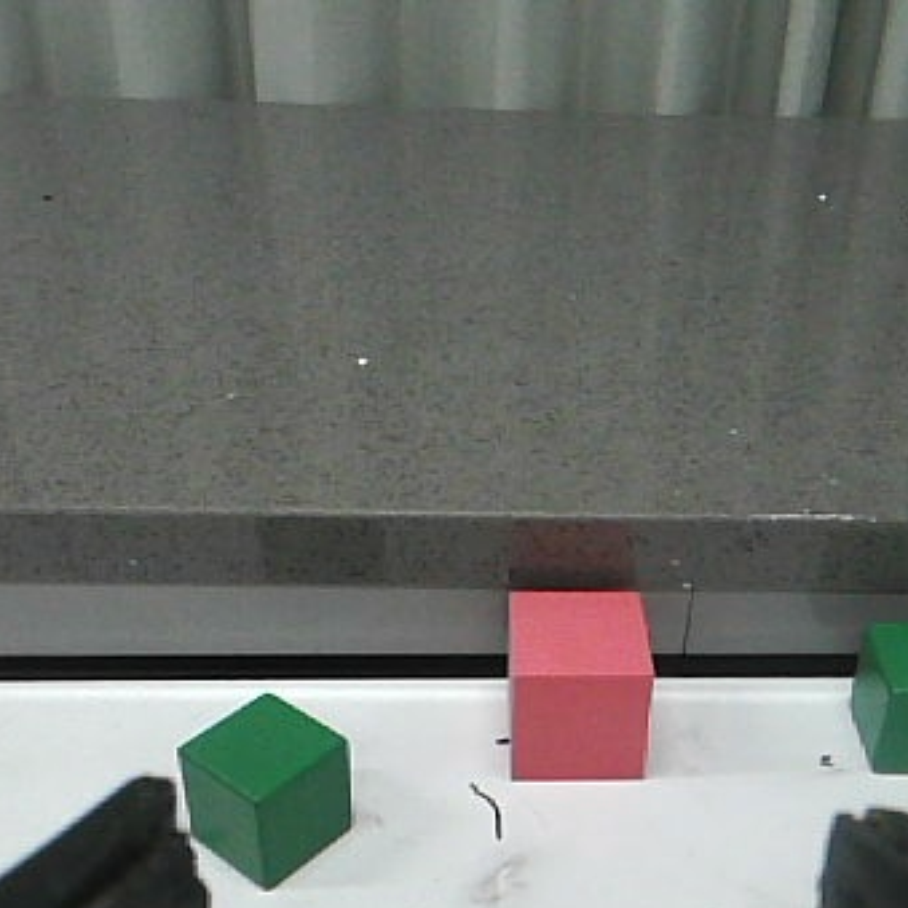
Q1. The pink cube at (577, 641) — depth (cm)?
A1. 55.8 cm

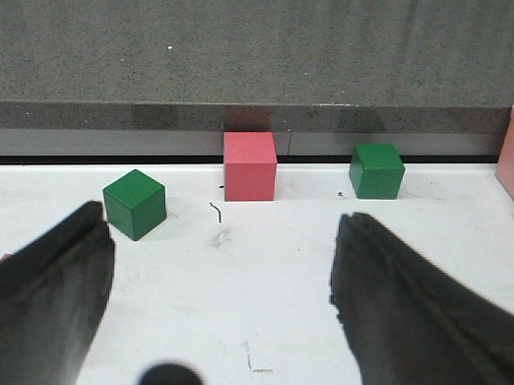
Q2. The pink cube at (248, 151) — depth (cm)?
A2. 55.8 cm

